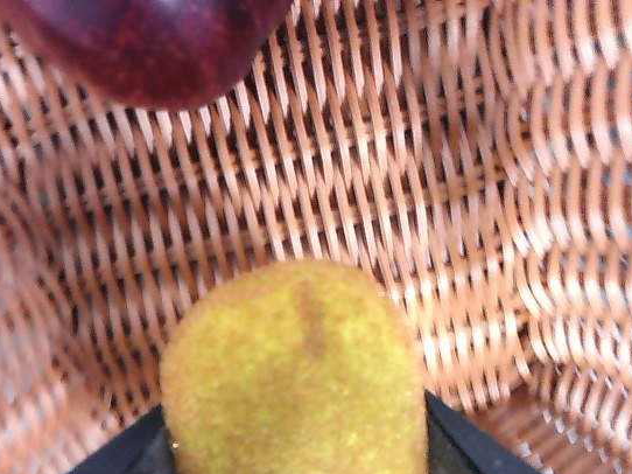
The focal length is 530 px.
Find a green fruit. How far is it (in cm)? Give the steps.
Pixel: (290, 380)
Edges: (168, 425), (424, 403)
Apparent size = sqrt((424 - 168)**2 + (425 - 403)**2) = 257 px
Physical size ~ 4.8 cm
Distance = focal length * physical size / apparent size = 530 * 4.8 / 257 = 9.9 cm
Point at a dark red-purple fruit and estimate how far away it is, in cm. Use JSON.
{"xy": [151, 53], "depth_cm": 9.0}
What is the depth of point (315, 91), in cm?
14.4
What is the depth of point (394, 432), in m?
0.10
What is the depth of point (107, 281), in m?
0.15
